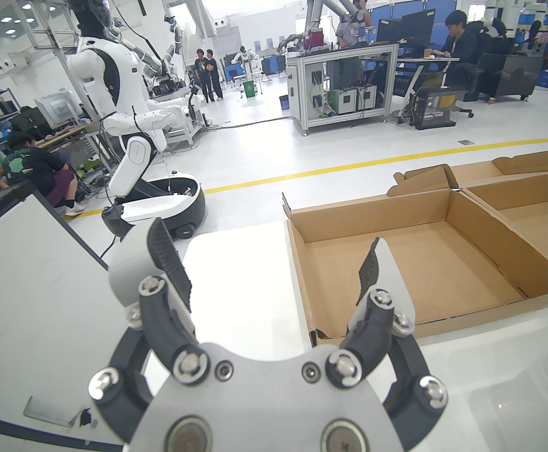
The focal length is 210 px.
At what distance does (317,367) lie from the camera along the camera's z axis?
0.062 meters

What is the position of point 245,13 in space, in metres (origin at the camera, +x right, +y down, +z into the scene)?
(-0.510, -5.113, 4.521)

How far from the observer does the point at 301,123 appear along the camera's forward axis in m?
2.898

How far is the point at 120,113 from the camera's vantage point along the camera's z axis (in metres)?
1.055

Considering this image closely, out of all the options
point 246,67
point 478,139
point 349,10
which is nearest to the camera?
point 478,139

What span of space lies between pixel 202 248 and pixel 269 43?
636.7 cm

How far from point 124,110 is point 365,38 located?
3.200 meters

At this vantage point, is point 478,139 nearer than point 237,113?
Yes

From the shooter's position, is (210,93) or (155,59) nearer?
(155,59)

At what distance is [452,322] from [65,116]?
462.4 cm

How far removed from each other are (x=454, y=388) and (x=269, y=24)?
21.760 ft

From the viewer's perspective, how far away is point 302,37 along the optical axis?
2710 mm

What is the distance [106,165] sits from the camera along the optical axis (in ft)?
10.138

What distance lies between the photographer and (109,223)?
140.6 centimetres

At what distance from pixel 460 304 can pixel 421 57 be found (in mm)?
3273

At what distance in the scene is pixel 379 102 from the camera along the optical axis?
9.222ft

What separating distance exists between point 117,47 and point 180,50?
3.651 metres

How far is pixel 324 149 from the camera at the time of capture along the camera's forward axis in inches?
95.87

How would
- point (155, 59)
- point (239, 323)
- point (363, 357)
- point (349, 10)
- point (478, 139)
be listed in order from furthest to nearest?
point (155, 59)
point (349, 10)
point (478, 139)
point (239, 323)
point (363, 357)

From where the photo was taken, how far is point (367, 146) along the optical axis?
2.305m

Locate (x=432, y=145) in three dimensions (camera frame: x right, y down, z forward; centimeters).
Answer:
(177.4, -89.9, 211.0)

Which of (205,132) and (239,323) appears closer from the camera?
(239,323)

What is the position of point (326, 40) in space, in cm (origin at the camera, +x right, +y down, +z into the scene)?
(79.3, -250.9, 259.2)
